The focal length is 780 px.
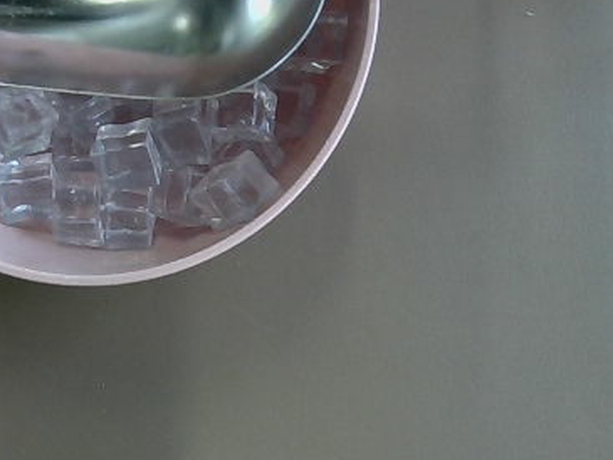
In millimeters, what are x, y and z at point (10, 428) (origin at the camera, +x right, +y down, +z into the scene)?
(-138, 93, 348)

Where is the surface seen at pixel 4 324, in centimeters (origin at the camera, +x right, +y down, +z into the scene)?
(-14.2, 4.5, 35.3)

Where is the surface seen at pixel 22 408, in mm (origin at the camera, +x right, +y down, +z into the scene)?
(-133, 84, 350)

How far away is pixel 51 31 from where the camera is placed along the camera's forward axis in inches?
10.76

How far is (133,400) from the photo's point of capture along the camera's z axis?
35.3 cm

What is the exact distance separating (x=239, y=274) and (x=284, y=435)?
0.254ft

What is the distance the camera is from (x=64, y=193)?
309 millimetres

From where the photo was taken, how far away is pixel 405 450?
35.8 cm

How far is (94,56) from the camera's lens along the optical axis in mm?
277

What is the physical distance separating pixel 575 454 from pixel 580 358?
0.143 ft

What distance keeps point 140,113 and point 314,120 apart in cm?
6.9

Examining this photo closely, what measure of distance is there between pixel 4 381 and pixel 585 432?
26.9 cm

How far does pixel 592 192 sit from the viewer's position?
0.373 meters

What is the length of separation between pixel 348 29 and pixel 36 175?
5.33 inches

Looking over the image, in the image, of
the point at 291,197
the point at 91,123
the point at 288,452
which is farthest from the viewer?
the point at 288,452

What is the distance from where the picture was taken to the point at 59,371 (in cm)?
35.2

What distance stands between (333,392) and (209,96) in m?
0.153

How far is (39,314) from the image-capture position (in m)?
0.354

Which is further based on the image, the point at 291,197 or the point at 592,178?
the point at 592,178

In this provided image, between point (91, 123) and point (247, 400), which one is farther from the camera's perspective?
point (247, 400)

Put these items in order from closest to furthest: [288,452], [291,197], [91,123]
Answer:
[291,197] < [91,123] < [288,452]

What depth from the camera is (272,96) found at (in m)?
0.310
